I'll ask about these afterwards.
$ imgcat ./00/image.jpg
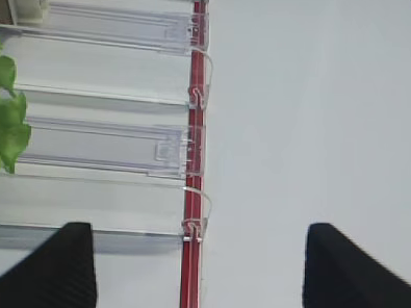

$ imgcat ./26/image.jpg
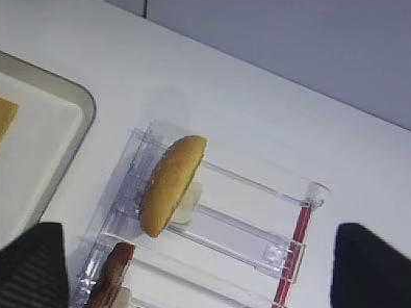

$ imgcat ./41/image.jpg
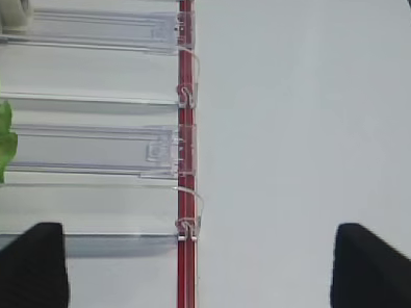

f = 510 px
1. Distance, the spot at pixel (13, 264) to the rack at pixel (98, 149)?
24.6 centimetres
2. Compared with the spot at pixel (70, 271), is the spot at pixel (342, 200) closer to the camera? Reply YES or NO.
NO
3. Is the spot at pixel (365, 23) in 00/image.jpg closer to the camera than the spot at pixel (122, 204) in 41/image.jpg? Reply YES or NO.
NO
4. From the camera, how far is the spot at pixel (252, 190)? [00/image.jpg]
33.1 centimetres
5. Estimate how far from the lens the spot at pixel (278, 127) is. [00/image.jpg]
36.5 centimetres
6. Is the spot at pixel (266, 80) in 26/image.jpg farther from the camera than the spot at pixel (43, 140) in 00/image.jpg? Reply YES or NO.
YES
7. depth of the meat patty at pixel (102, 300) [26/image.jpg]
35.7 centimetres
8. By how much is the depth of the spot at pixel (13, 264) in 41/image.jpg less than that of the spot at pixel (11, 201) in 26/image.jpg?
36.3 centimetres
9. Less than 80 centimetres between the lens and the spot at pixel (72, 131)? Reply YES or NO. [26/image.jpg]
YES
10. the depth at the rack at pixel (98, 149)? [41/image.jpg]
33.7 centimetres
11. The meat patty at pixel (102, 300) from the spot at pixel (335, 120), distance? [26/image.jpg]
31.4 centimetres
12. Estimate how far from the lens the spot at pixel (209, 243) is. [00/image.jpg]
30.6 centimetres
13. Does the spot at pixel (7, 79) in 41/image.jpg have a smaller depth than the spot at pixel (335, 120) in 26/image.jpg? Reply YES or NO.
YES
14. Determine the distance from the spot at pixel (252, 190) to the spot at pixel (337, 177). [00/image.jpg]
6.2 centimetres
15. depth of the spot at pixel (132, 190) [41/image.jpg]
32.1 centimetres
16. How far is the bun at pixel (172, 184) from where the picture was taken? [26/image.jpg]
39.1 centimetres
